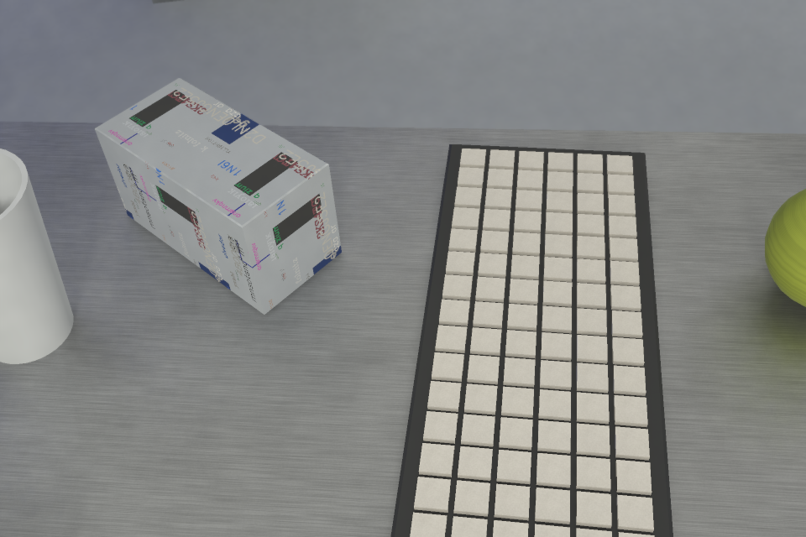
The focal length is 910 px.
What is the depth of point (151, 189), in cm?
54.3
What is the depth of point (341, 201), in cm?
60.1
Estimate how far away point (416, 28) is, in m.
2.201
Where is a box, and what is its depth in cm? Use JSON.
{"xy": [223, 191], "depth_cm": 50.3}
